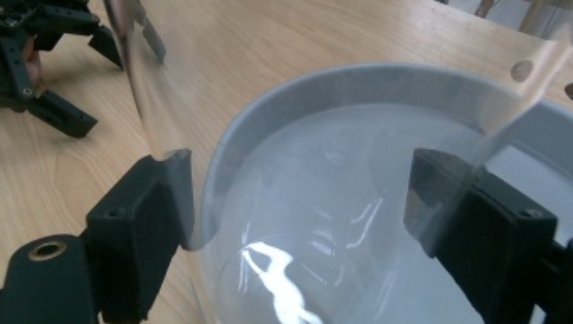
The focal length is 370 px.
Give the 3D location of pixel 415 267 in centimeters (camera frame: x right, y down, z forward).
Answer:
(6.7, 5.5, 19.6)

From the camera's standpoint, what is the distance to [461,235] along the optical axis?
8.5cm

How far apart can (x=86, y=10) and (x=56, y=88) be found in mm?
73

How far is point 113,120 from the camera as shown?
28.5 cm

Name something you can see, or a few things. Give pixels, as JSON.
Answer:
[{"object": "clear glass jar", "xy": [318, 198]}]

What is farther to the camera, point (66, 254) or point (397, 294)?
point (397, 294)

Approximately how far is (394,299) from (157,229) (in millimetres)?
143

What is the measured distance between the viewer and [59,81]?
318 millimetres

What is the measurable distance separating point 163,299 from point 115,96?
0.192m

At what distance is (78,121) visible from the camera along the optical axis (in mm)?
251

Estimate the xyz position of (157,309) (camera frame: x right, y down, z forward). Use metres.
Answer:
(-0.066, 0.075, 0.185)

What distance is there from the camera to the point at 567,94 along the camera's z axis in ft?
1.126

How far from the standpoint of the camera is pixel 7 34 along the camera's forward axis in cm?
23.8

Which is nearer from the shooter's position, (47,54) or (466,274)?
(466,274)

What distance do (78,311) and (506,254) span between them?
7.4 centimetres

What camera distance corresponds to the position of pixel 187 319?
0.183 metres

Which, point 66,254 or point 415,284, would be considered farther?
point 415,284

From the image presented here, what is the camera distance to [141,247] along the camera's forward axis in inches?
2.83
